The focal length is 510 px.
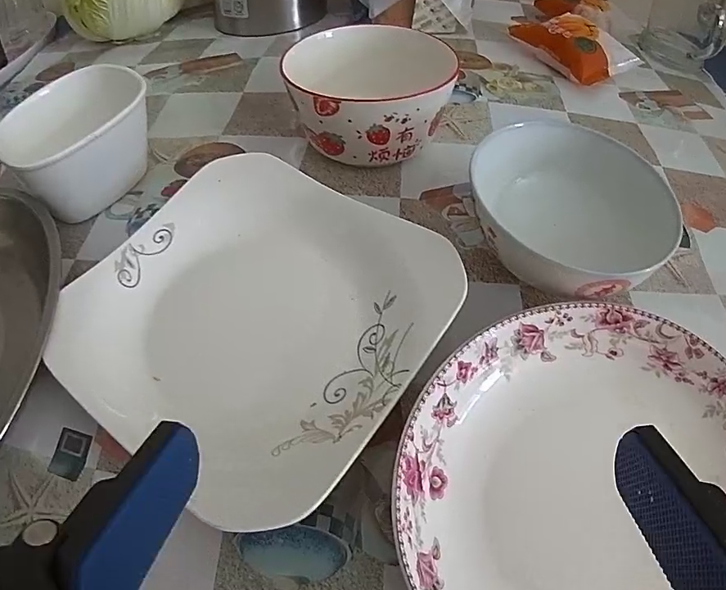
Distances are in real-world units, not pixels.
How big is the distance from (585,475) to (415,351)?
9.2cm

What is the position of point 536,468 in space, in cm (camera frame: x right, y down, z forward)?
(7.2, 7.3, 19.4)

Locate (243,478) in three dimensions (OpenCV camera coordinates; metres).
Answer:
(-0.047, 0.070, 0.180)

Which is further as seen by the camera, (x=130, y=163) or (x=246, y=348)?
(x=130, y=163)

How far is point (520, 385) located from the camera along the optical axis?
21.4cm

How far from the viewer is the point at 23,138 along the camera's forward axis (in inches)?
11.32

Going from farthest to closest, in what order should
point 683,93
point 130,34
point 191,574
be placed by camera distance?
point 130,34
point 683,93
point 191,574

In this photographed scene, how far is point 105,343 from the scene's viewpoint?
0.22 metres

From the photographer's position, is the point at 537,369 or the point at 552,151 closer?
the point at 537,369

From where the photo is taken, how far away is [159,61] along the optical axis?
0.43m

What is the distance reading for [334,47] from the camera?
0.33 meters

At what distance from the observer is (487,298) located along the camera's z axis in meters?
0.26

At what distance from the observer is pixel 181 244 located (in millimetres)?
262

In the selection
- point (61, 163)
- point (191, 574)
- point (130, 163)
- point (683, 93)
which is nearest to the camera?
point (191, 574)

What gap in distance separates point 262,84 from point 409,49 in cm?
13.2

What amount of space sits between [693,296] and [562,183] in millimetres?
106

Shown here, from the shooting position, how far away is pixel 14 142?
276 mm

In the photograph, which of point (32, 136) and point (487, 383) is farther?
point (32, 136)

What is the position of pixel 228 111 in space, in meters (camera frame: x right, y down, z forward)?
(-0.106, -0.140, 0.363)

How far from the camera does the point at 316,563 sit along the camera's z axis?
6.92 inches

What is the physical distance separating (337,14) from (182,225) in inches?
13.96

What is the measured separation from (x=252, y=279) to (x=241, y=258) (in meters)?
0.02

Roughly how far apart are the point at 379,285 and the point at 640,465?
0.17m
